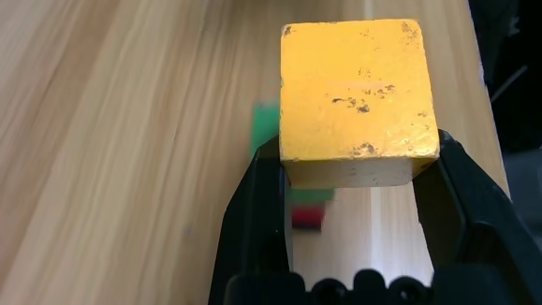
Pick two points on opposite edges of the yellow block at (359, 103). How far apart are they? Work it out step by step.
Actual size ≈ 4.1 cm
Opposite edges: (279, 107), (433, 100)
Size in pixels = √((433 - 279)² + (107 - 100)²) = 154 px
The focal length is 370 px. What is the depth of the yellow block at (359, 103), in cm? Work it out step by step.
Depth = focal length · actual size / size in pixels = 370 · 4.1 / 154 = 9.9 cm
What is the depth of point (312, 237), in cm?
22.7
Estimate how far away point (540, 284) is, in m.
0.07
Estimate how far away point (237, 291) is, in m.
0.06
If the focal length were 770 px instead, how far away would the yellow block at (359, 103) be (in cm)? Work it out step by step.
Depth = focal length · actual size / size in pixels = 770 · 4.1 / 154 = 20.5 cm
